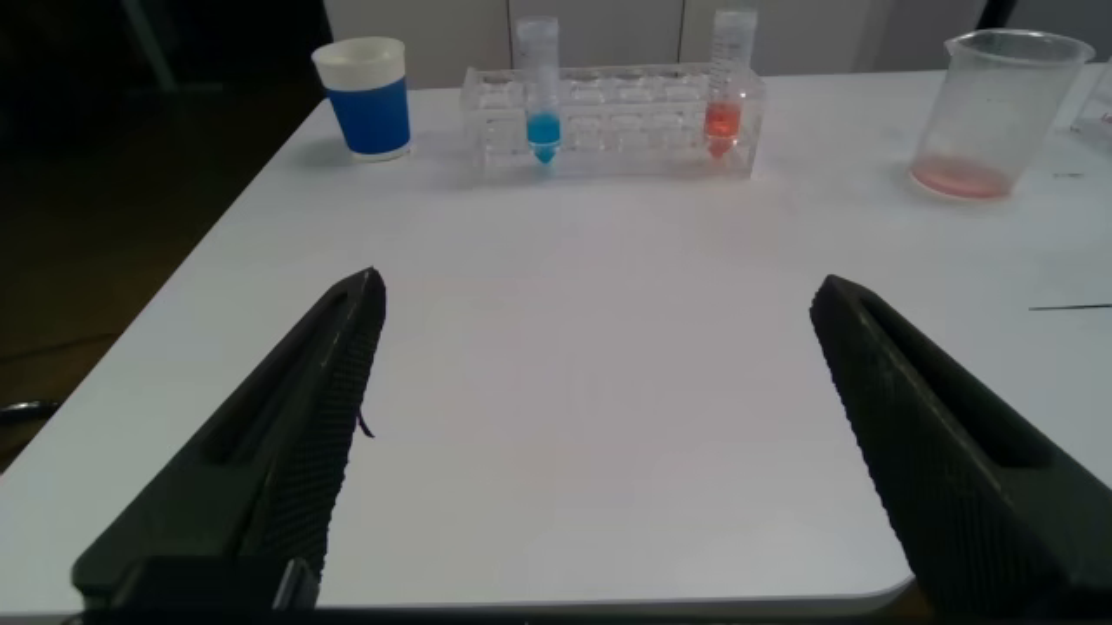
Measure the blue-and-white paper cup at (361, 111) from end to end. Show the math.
Real span ≈ 10.7 cm
Endpoints: (357, 39), (365, 159)
Span in the image = √((365 - 357)² + (159 - 39)²) = 120 px
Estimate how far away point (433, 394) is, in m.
0.301
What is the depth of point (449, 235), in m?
0.420
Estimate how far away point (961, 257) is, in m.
0.375
